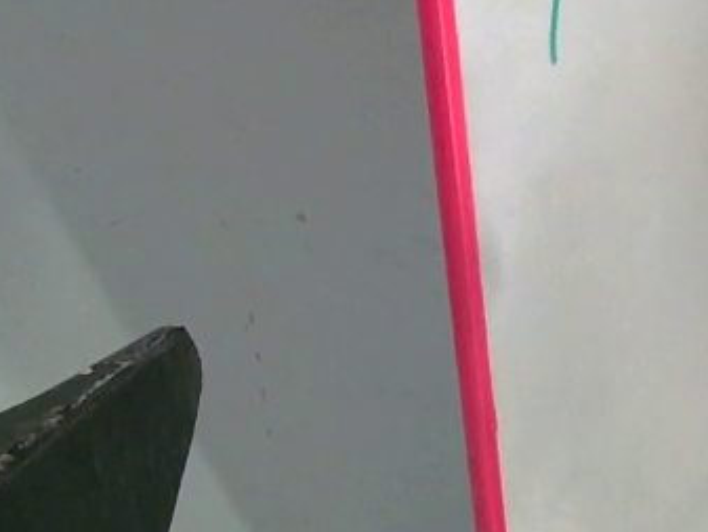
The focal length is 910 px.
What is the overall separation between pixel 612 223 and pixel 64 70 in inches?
10.14

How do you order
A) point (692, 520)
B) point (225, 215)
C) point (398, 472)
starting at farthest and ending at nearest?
1. point (225, 215)
2. point (398, 472)
3. point (692, 520)

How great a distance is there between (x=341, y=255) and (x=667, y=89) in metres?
0.184

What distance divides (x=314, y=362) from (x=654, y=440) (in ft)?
0.456

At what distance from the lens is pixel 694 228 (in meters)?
0.248

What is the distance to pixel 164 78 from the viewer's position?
15.94 inches

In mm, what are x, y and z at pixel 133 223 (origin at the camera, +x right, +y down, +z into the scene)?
(-82, -16, 354)

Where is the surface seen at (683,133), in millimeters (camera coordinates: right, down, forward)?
(89, -36, 235)

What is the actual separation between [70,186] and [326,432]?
0.133 m

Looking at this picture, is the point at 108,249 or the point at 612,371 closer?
the point at 612,371

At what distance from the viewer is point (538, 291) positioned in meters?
0.205

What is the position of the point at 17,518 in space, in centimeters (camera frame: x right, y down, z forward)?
(-3.3, 2.5, 9.6)

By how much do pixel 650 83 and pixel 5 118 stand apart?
251 millimetres

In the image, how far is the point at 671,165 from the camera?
0.765ft

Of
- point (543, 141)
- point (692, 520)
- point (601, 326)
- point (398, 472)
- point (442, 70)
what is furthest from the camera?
point (398, 472)

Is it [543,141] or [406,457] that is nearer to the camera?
[543,141]

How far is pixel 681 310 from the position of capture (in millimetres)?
250

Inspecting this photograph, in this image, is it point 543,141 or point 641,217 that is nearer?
point 543,141

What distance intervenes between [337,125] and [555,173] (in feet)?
0.781

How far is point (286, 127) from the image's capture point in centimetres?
41.6

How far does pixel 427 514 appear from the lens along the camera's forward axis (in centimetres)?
32.8

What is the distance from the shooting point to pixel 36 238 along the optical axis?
1.105 feet

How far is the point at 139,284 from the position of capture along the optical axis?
0.340 m
